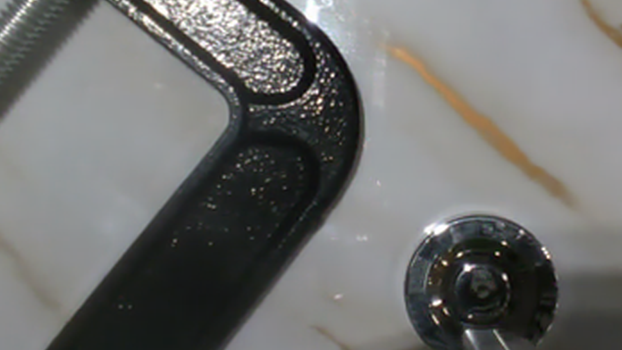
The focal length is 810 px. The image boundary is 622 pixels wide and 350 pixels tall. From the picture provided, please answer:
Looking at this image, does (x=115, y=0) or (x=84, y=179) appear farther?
(x=84, y=179)

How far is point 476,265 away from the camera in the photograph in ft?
0.933

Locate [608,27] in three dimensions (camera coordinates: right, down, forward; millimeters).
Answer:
(107, -53, 286)

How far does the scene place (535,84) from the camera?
0.289m

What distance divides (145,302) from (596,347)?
6.39 inches

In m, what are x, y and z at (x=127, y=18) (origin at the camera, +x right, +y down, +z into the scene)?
(-0.067, -0.057, 0.300)

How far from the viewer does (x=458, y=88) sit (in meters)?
0.291

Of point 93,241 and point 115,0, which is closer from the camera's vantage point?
point 115,0

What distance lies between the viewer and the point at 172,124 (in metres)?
0.300

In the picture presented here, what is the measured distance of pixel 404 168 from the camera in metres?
0.293

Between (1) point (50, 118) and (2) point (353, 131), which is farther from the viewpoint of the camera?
(1) point (50, 118)

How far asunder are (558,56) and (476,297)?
3.62 inches

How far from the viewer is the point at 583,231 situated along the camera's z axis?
28.8 centimetres

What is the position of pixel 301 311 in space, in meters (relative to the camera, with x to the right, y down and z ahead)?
(-0.004, 0.050, 0.297)

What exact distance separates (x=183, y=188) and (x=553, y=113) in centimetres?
13.5

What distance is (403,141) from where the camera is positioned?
0.293m

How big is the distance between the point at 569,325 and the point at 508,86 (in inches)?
3.53

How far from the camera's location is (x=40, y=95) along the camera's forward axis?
0.994 feet

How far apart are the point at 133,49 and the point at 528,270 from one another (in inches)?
6.44

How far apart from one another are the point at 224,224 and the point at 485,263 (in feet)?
0.306

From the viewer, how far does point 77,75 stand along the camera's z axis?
0.991 feet
